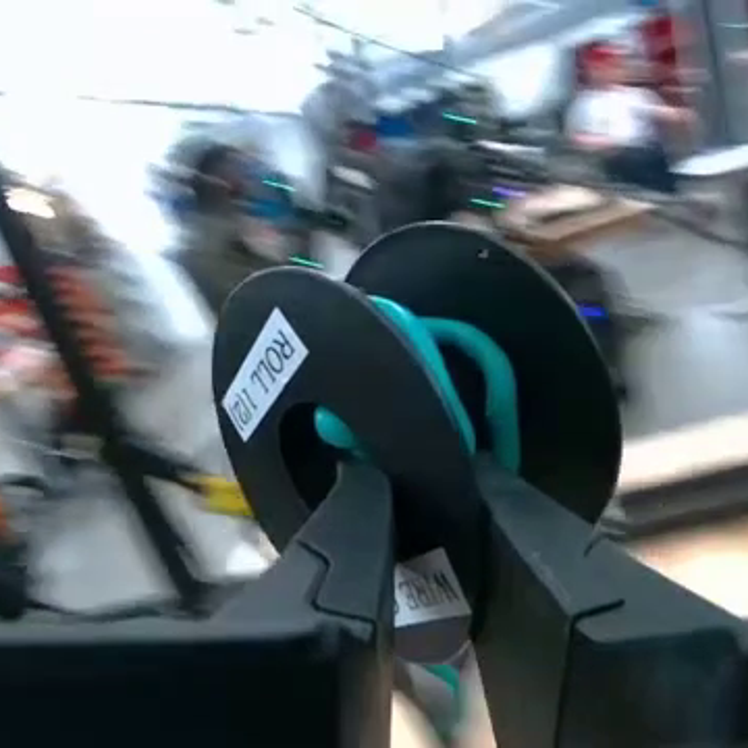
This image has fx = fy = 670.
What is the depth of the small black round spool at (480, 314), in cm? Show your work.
Physical size ~ 5.3 cm
Edge pixels: (404, 229), (617, 468)
Size in pixels = sqrt((617 - 404)**2 + (468 - 229)**2) = 320 px
Distance from the camera = focal length * physical size / size in pixels = 670 * 5.3 / 320 = 11.1 cm
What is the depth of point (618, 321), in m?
2.652
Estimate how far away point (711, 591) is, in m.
0.549
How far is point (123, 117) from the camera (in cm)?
414.2
